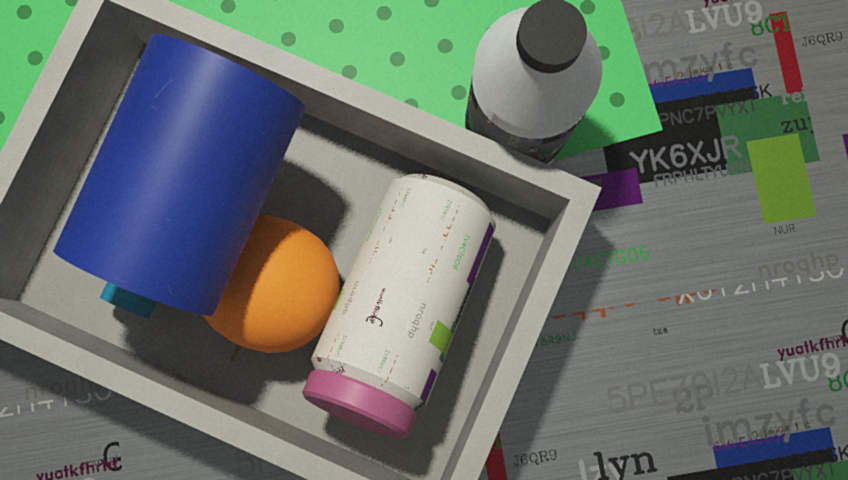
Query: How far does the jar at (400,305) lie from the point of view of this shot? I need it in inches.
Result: 18.6
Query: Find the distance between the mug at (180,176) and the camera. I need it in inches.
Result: 16.1
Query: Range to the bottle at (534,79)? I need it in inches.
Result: 16.7
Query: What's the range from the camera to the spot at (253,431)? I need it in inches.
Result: 18.6
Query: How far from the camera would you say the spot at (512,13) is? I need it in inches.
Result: 17.8
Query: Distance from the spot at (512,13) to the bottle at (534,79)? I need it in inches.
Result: 1.9
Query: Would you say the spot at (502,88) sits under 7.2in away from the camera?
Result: no
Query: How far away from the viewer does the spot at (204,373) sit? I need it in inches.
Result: 21.5
